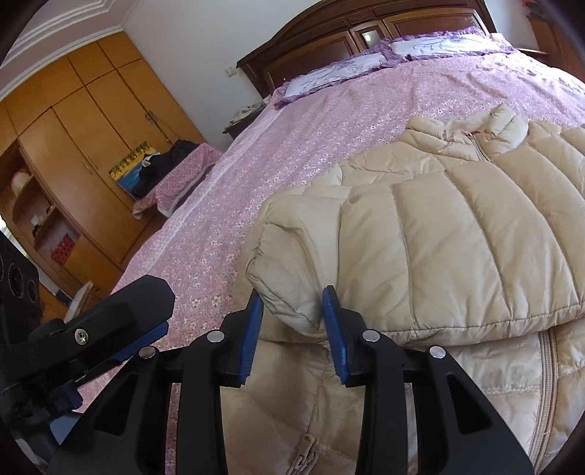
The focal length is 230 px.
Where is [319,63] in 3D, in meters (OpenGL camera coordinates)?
(0.206, 1.232, -1.216)

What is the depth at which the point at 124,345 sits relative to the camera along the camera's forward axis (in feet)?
0.177

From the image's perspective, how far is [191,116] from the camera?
1985mm

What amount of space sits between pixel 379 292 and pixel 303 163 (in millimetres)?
322

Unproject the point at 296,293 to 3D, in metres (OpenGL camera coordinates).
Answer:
(0.003, -0.029, -0.117)

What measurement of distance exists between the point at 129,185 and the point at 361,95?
5.769 feet

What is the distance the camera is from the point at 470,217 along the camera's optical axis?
0.094 meters

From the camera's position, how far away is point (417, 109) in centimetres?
32.5

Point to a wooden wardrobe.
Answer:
[73,127]

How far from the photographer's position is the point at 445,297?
0.081 meters

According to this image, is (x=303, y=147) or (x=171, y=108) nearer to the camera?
(x=303, y=147)

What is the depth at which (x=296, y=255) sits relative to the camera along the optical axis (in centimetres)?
12.9

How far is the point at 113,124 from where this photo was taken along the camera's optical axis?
131.0cm

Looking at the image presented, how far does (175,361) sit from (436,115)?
439mm

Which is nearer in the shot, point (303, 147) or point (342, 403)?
point (342, 403)

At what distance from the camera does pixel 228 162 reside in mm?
738

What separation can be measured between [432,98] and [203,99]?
2.158 metres

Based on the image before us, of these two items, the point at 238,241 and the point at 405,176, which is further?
the point at 238,241
